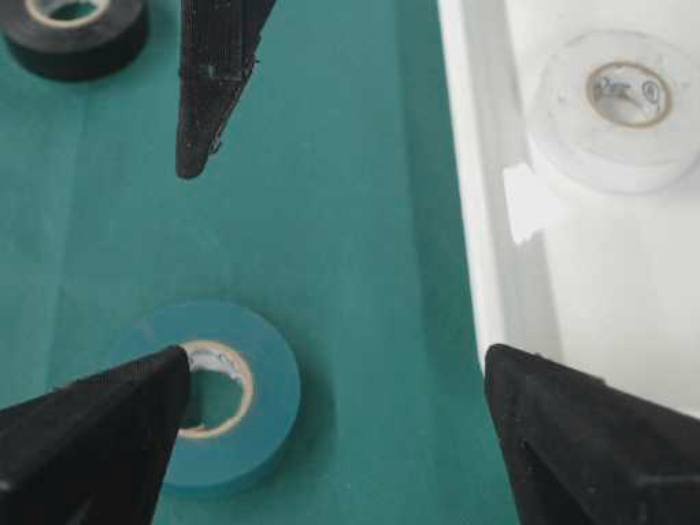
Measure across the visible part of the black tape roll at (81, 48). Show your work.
Real size ≈ 5.7 cm
Edge pixels: (6, 40), (145, 40)
Size in pixels = 145 - 6 = 139 px
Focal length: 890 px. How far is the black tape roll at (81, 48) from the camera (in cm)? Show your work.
Depth = focal length × real size / size in pixels = 890 × 5.7 / 139 = 36.5 cm
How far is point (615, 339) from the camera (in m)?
0.343
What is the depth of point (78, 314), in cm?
33.6
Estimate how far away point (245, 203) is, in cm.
36.1
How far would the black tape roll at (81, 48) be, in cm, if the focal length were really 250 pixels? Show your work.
Depth = focal length × real size / size in pixels = 250 × 5.7 / 139 = 10.3 cm
